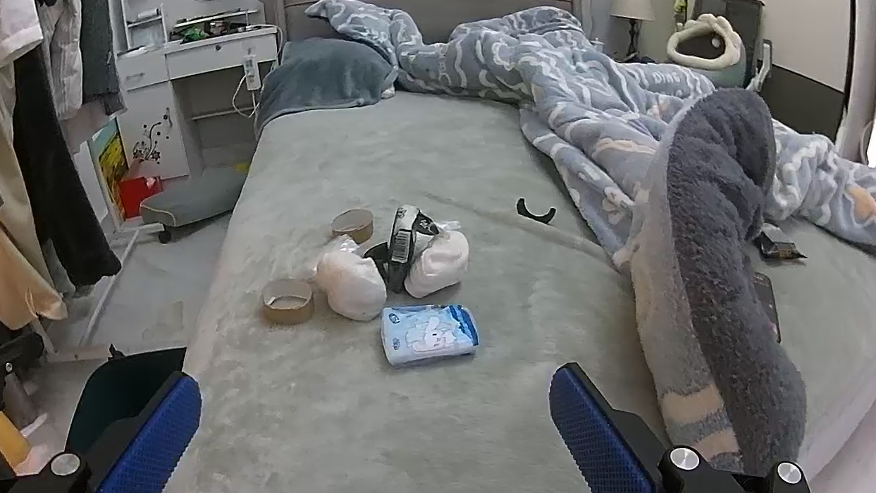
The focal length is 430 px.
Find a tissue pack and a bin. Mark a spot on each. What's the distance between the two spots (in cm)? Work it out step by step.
Tissue pack: pixel (430, 336), depth: about 33.6 cm
Bin: pixel (122, 398), depth: about 58.3 cm
Gap across the image: about 48.5 cm
Depth gap = 58.3 - 33.6 = 24.7 cm
Straight-line distance = sqrt(gap across the image^2 + depth gap^2) = sqrt(48.5^2 + 24.7^2) = 54.4 cm
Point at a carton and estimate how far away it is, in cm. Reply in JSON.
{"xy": [402, 244], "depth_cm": 39.1}
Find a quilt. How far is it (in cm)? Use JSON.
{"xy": [588, 101], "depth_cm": 74.1}
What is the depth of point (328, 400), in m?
0.31
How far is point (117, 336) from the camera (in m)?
1.03
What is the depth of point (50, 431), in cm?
73.0
